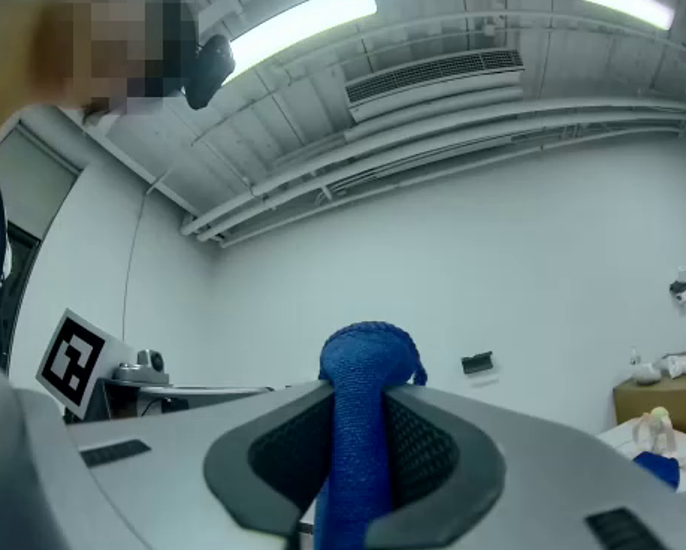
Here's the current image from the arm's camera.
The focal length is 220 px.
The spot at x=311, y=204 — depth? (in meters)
2.076 meters
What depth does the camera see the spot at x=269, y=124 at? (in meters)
1.573 meters
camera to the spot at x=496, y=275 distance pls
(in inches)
50.2 inches
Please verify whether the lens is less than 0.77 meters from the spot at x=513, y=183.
No
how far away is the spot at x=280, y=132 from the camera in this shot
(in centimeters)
164.6 centimeters
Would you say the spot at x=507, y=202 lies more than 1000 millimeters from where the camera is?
Yes
